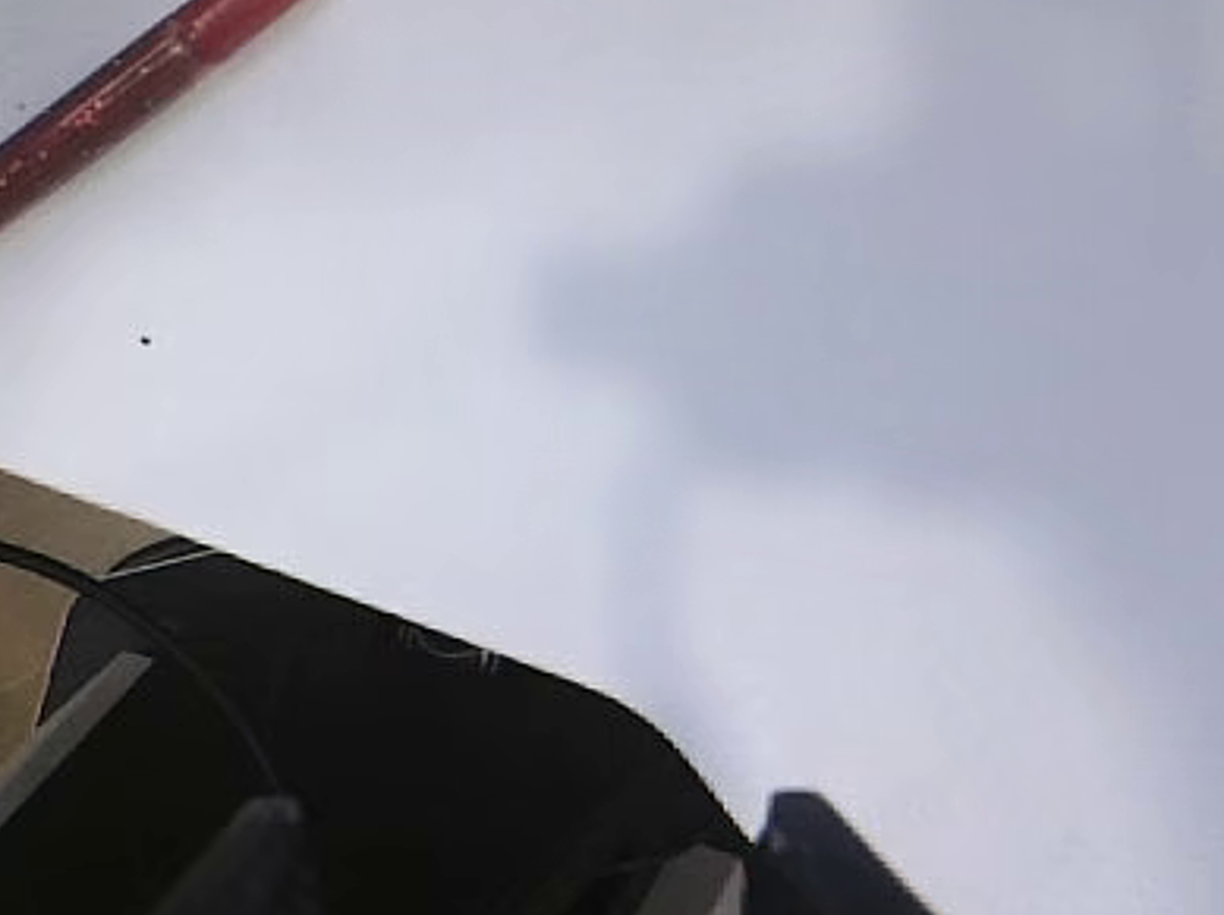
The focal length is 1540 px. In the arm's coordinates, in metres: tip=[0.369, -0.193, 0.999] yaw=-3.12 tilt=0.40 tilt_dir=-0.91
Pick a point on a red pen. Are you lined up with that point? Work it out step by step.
Red pen: pixel (224, 17)
Where the gripper would land: (741, 530)
Error right in the picture: about -0.114 m
Error up in the picture: about 0.109 m
Picture right, in the arm's axes = (cos(yaw), sin(yaw)) = (cos(-3.12), sin(-3.12)) = (-1.000, -0.022)
Picture up, in the arm's axes = (-sin(yaw), cos(yaw)) = (0.022, -1.000)
Move = error right * picture right + error up * picture up = -0.114 * (-1.000, -0.022) + 0.109 * (0.022, -1.000) = (0.116, -0.106) m
Target = tip + move = (0.369, -0.193) + (0.116, -0.106) = (0.485, -0.299) m
Distance to move = sqrt(0.116^2 + (-0.106)^2) = 0.157 m
Lined up (within 0.02 m)? 0.157 >= 0.02, so no
